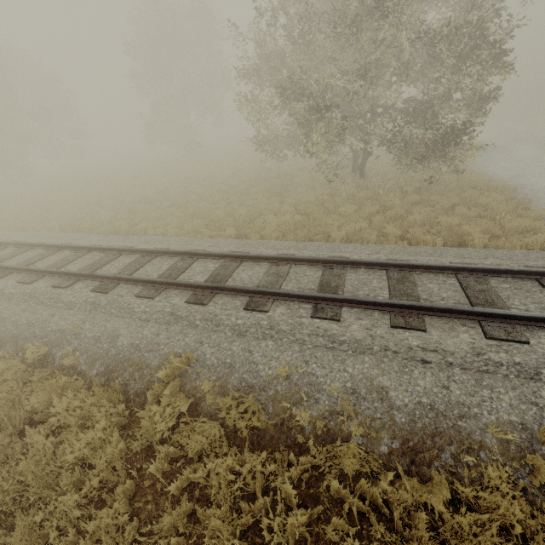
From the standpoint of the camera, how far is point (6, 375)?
16.4ft

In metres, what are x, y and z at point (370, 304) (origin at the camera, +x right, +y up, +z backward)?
(1.85, -0.61, -5.17)

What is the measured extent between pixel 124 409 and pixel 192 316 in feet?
6.37

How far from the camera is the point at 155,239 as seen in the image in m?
10.0

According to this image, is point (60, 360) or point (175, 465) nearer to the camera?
point (175, 465)

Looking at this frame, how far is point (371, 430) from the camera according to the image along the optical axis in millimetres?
3619

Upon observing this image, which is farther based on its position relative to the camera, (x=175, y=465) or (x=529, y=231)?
(x=529, y=231)

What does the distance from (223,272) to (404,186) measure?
1001cm

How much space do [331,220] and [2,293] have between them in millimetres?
10584

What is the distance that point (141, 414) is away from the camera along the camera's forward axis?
13.9 feet

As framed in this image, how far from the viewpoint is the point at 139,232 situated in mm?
11422

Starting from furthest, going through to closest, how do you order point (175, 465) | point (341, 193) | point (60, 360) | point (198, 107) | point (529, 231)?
point (198, 107), point (341, 193), point (529, 231), point (60, 360), point (175, 465)

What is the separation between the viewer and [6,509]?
3.34 m

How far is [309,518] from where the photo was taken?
10.3ft

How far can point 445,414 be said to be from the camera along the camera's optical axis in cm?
357

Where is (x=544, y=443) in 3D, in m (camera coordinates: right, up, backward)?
(3.13, -1.97, -3.14)

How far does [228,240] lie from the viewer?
367 inches

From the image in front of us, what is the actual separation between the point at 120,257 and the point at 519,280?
10.3 metres

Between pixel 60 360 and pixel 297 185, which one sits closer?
pixel 60 360

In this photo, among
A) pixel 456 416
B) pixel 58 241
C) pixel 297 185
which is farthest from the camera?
pixel 297 185

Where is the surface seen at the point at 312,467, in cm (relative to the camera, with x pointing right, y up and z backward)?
(53, -258, -360)
